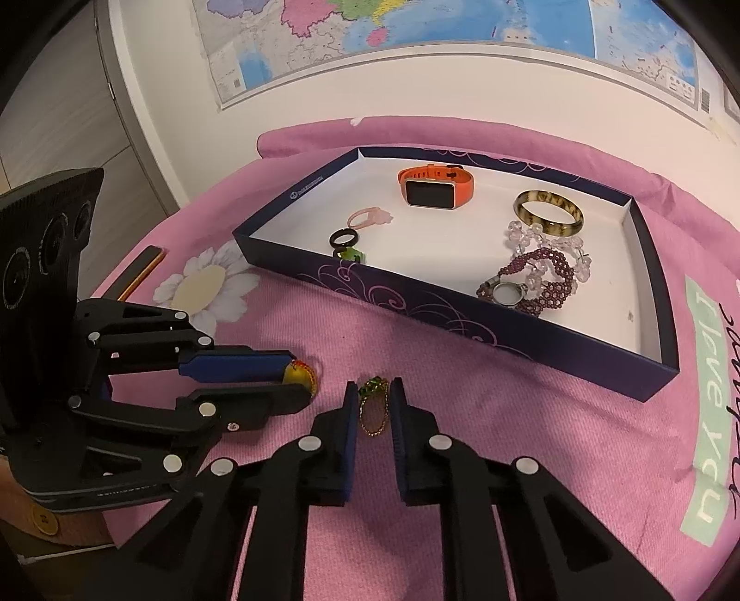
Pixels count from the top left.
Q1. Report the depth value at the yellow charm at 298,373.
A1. Approximately 133 mm.

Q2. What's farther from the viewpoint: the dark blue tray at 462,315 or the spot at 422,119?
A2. The more distant is the spot at 422,119.

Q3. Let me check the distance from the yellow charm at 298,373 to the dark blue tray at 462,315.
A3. 83 mm or so.

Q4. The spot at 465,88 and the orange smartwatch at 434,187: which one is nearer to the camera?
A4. Looks like the orange smartwatch at 434,187.

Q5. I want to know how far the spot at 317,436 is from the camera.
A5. Roughly 86 mm from the viewpoint.

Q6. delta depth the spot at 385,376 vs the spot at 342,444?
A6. Just about 53 mm.

